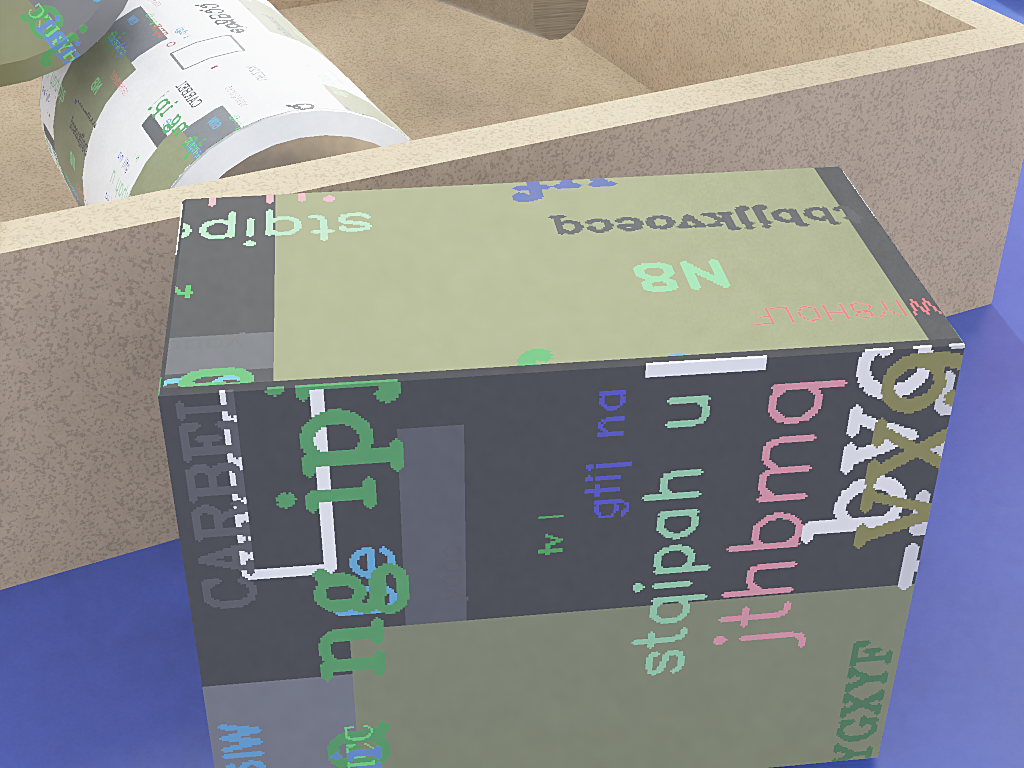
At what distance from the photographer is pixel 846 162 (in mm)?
349

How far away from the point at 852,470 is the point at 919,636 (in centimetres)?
8.0

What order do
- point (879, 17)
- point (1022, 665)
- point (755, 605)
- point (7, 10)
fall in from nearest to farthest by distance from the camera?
point (755, 605)
point (1022, 665)
point (7, 10)
point (879, 17)

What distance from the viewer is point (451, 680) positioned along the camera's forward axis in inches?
9.55

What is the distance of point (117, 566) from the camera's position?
30.9 cm

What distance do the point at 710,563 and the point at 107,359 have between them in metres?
0.13

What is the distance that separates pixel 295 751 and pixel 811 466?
3.83 inches

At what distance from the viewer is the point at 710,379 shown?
215 mm

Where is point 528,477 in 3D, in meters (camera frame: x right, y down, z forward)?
(0.002, 0.014, 0.221)

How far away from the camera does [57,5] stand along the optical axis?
337 mm

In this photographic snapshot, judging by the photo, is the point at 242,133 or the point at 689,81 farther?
the point at 689,81

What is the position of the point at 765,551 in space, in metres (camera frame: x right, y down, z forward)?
(0.040, 0.027, 0.235)

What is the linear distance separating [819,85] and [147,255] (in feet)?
0.51

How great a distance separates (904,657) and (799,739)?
39 millimetres

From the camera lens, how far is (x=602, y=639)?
0.793 feet

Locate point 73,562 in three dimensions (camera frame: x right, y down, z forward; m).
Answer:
(-0.091, 0.037, 0.308)

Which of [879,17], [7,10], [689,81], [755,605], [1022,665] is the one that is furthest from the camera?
[689,81]

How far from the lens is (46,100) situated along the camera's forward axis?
385 millimetres

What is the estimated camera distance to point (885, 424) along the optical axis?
0.735ft

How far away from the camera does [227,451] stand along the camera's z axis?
0.694ft

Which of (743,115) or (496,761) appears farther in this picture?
(743,115)

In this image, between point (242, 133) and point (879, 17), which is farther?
point (879, 17)

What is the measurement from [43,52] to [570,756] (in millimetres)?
200
